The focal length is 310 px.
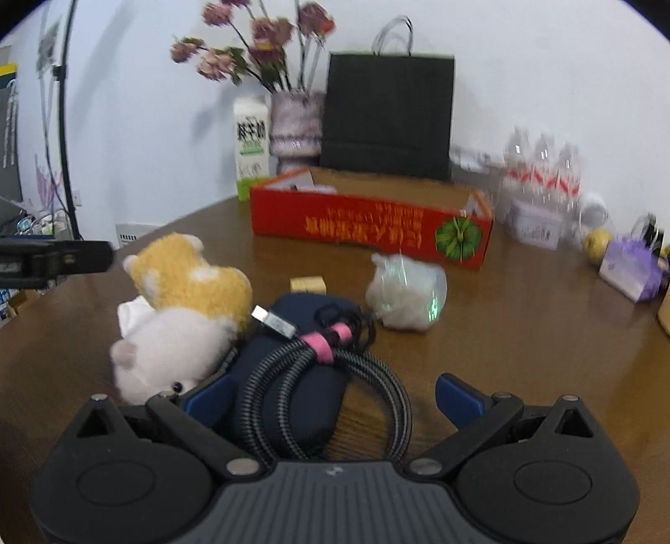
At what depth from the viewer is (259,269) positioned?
34.7 centimetres

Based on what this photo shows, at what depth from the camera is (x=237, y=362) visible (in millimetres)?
178

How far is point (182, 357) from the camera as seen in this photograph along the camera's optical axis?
0.537ft

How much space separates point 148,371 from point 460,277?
333mm

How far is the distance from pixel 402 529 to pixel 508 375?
0.701ft

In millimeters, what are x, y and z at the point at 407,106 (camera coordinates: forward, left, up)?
(486, -132, 364)

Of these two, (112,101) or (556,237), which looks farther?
(112,101)

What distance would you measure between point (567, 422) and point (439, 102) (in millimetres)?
566

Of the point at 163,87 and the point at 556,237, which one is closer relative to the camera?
the point at 556,237

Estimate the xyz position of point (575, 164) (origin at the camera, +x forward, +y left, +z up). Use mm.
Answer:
(470, -513, 294)

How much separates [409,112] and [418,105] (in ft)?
0.078

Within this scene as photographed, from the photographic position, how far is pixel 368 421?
17.6 cm

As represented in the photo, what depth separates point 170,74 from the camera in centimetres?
67.9

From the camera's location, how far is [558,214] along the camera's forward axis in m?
0.482

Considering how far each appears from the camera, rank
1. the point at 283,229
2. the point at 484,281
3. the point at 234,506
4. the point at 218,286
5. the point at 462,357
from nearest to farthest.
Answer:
the point at 234,506
the point at 218,286
the point at 462,357
the point at 484,281
the point at 283,229

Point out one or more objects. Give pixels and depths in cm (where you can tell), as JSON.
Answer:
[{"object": "crumpled clear bag", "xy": [404, 290]}, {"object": "small tan block", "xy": [307, 285]}, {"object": "coiled black cable", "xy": [386, 378]}, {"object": "dark blue pouch", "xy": [322, 395], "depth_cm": 15.5}, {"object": "open red cardboard box", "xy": [369, 221], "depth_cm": 38.3}]

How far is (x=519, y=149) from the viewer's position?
518 millimetres

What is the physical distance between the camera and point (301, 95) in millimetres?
524
